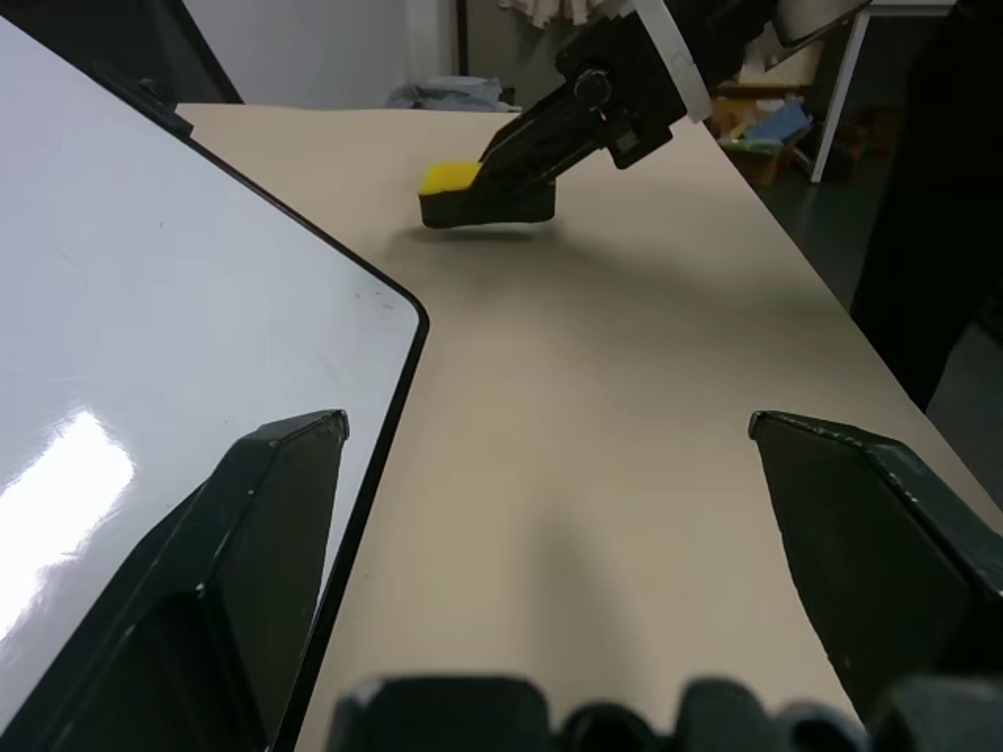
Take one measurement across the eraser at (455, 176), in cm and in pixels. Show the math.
Actual size ≈ 2.8 cm
Edge pixels: (422, 180), (475, 175)
Size in pixels = √((475 − 422)² + (180 − 175)²) = 53 px
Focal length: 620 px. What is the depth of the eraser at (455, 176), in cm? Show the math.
Distance = focal length × actual size ÷ size in pixels = 620 × 2.8 ÷ 53 = 32.8 cm
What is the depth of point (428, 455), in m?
0.192
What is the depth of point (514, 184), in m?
0.292
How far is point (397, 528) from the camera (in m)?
0.168
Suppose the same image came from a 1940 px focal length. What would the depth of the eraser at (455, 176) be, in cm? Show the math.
Distance = focal length × actual size ÷ size in pixels = 1940 × 2.8 ÷ 53 = 102.5 cm
